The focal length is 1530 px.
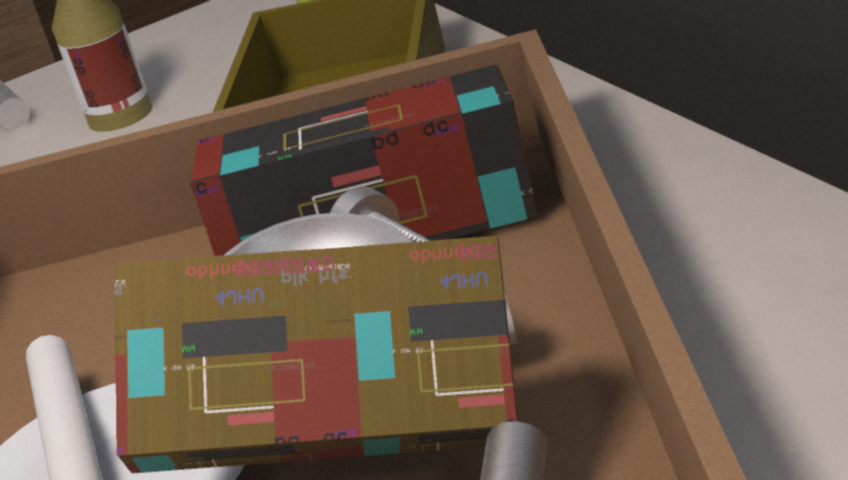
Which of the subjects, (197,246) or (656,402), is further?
(197,246)

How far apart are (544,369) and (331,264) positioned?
0.152 m

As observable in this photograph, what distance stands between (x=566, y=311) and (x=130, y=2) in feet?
10.636

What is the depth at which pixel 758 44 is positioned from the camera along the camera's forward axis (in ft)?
3.409

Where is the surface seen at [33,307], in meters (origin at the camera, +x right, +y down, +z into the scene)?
(-0.250, 0.043, 0.978)

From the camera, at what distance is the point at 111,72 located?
1.188 metres

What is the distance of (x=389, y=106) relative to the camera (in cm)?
92.9

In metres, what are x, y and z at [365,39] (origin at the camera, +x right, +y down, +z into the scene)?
(-0.046, -0.157, 1.196)

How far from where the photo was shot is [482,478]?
65.5cm

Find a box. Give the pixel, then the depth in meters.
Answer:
(310, 354), 0.681 meters

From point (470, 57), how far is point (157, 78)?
39.3 centimetres

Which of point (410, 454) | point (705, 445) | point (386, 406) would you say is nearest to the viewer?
point (705, 445)

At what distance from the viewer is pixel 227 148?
93.0cm

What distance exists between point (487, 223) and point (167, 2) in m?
3.051

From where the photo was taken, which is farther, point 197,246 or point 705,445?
point 197,246

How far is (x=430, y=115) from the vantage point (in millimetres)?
898

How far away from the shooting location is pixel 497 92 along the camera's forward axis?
2.973 ft

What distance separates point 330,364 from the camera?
679 millimetres
